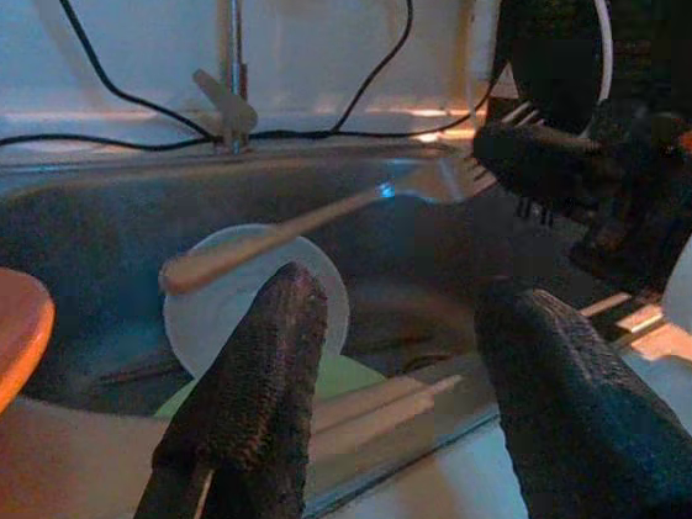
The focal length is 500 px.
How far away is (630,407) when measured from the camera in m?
0.06

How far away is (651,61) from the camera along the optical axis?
1.377 feet

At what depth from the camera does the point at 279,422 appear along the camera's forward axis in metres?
0.07

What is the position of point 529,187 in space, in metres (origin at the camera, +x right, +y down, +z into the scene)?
(0.070, -0.027, 0.188)

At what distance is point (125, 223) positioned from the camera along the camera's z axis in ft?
1.49

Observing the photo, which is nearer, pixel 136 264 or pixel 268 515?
pixel 268 515

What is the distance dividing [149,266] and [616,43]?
480 millimetres

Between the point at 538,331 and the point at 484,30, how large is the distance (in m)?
0.59

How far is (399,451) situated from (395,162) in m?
0.48

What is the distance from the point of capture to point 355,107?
0.67 metres

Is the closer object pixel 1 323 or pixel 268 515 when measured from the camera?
pixel 268 515

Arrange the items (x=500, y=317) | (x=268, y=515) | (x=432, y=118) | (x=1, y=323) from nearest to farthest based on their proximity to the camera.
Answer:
(x=268, y=515) → (x=500, y=317) → (x=1, y=323) → (x=432, y=118)

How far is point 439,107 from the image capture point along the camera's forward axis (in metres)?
0.74

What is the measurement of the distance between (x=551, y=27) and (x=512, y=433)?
1.787 ft

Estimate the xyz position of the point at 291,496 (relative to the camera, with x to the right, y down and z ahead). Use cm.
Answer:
(-0.8, 3.4, 7.0)

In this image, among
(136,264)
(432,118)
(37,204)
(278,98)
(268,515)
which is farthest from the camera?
(432,118)

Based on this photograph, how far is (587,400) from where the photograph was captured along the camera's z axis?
6.3cm

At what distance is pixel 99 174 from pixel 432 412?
1.308 feet

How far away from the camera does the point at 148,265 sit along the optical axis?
1.561ft

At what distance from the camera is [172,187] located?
1.552ft

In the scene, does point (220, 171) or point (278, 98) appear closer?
point (220, 171)

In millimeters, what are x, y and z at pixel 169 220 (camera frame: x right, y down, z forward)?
(-171, -37, 478)
